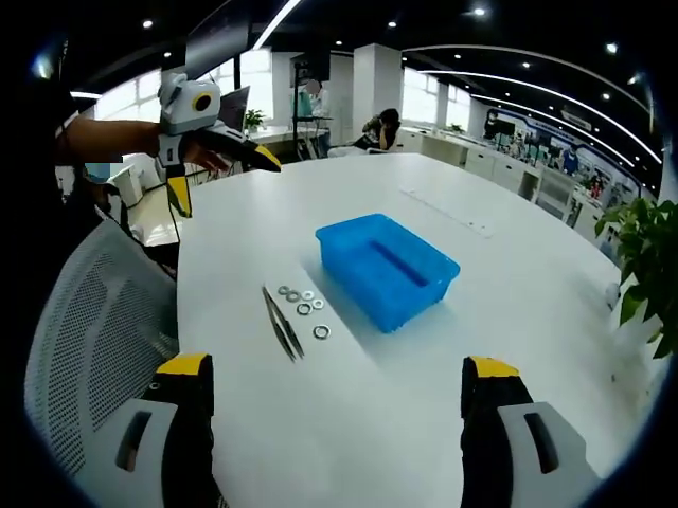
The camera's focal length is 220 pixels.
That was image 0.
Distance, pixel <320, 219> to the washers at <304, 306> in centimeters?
22.8
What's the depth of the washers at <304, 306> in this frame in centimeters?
27.0
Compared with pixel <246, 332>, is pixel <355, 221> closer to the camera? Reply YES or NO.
NO.
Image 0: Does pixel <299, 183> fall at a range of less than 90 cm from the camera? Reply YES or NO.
YES.
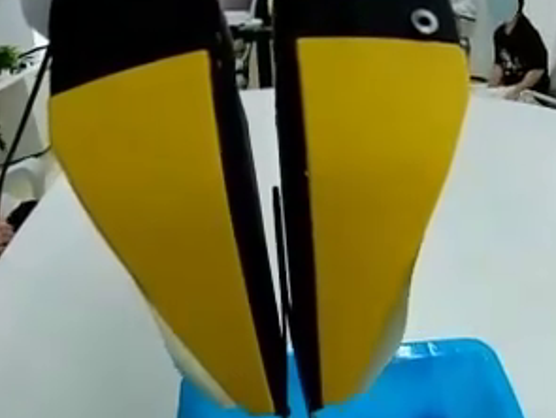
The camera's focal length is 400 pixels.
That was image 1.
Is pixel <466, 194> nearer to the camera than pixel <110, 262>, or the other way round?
pixel <110, 262>
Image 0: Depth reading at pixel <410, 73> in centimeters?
361.3
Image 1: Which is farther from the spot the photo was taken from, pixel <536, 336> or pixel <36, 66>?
pixel <36, 66>
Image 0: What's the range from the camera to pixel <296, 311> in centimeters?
26.3
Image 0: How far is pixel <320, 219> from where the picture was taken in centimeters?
45.1
